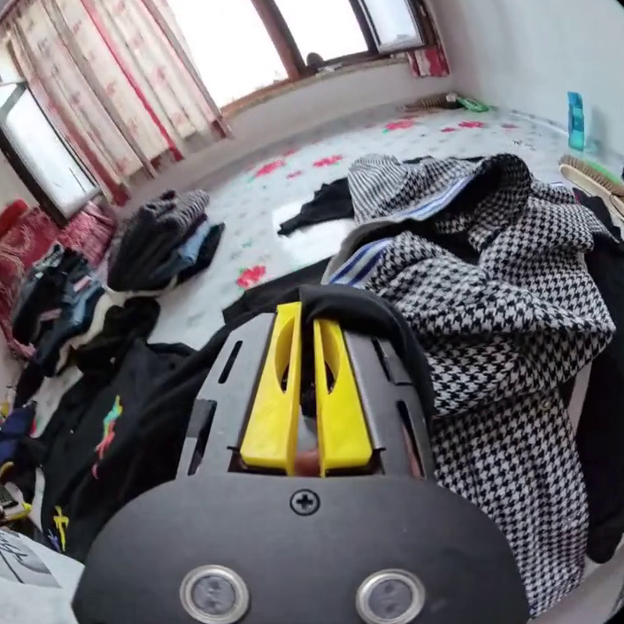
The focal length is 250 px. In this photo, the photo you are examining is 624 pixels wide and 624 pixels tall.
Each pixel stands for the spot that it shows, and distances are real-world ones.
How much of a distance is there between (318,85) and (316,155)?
64.3cm

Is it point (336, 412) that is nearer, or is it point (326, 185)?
point (336, 412)

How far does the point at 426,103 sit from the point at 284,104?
2.995 ft

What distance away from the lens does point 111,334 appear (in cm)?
57.7

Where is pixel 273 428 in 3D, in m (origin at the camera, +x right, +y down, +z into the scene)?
(-0.011, 0.033, 0.065)

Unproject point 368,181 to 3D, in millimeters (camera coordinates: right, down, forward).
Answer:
(145, -326, 566)

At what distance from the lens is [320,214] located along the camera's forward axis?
2.101 ft

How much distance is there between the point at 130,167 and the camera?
4.049ft

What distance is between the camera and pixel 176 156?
49.77 inches

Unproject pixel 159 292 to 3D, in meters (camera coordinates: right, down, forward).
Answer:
(-0.465, -0.060, 0.673)

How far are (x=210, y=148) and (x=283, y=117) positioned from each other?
1.699 ft

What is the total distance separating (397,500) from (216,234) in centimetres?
83.1

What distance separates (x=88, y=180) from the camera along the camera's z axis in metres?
1.28

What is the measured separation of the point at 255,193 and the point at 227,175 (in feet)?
1.86

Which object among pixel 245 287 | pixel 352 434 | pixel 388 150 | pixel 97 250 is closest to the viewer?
pixel 352 434

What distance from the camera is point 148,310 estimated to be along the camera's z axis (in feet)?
1.96

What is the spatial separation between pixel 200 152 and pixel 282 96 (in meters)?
0.64

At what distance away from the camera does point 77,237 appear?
1149 millimetres

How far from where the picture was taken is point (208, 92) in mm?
987

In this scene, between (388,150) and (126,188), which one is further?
(126,188)

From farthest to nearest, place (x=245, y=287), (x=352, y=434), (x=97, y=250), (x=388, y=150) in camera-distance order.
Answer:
1. (x=97, y=250)
2. (x=388, y=150)
3. (x=245, y=287)
4. (x=352, y=434)

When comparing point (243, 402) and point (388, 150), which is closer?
point (243, 402)

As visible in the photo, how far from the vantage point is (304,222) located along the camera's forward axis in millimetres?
650
